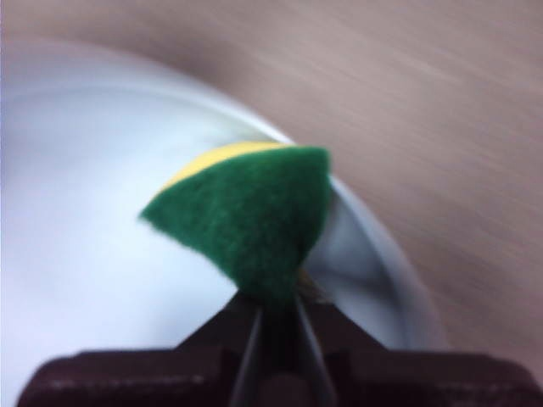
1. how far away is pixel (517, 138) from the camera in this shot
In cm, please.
28.9
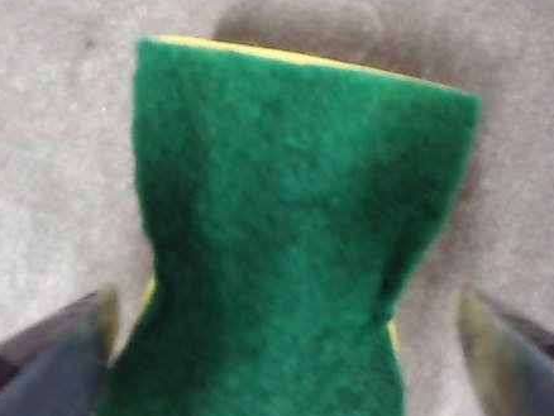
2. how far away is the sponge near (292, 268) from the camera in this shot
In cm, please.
11.2
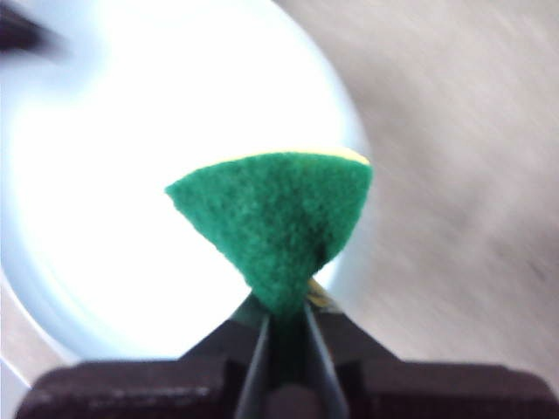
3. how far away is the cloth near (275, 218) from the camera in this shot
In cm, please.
10.1
